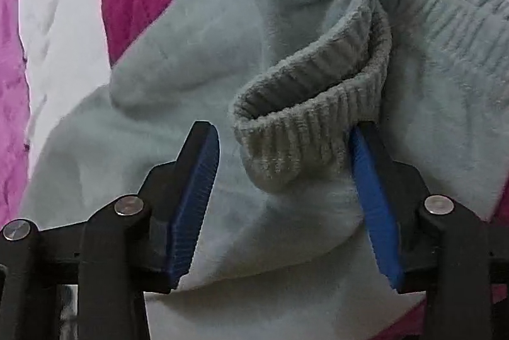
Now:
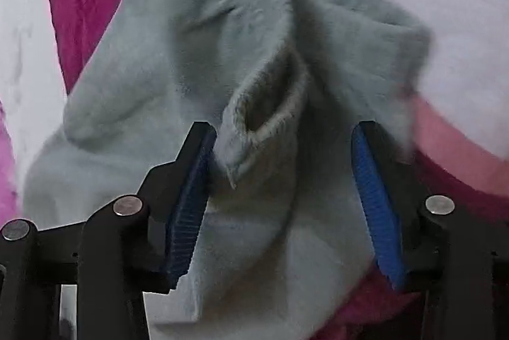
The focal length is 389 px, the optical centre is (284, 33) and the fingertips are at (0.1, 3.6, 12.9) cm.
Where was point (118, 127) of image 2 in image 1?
[178, 99]
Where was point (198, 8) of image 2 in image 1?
out of view
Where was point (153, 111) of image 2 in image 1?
[227, 88]
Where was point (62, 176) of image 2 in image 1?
[95, 140]
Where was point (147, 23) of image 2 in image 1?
out of view
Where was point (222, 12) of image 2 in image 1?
out of view
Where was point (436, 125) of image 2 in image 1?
out of view
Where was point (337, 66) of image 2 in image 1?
[450, 62]
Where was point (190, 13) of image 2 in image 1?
out of view
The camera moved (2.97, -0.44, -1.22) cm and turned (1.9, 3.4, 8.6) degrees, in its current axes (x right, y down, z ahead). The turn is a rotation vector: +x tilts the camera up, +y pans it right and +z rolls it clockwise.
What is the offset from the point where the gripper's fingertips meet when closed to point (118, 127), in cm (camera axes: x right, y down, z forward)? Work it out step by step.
In image 1: (178, 99)
Lens distortion: too large to triangulate
Estimated depth ≈ 18.4 cm
Right of the camera ≈ -8.6 cm
Down from the camera ≈ 4.9 cm
From the fingertips = (right, down, depth) − fingertips = (-8.6, 4.9, 18.4) − (0.1, 3.6, 12.9) = (-8.7, 1.3, 5.5) cm
Between the fingers? no
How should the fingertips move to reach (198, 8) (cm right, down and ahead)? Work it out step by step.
In image 1: out of view, so can't triangulate
Estimated depth ≈ 15.1 cm
Right of the camera = (x − centre x) × depth / focal length = (198 − 284) × 15.1 / 389 = -3.3 cm
Down from the camera = (y − centre y) × depth / focal length = (8 − 33) × 15.1 / 389 = -1.0 cm
From the fingertips = (right, down, depth) − fingertips = (-3.3, -1.0, 15.1) − (0.1, 3.6, 12.9) = (-3.4, -4.6, 2.2) cm
Between the fingers? no
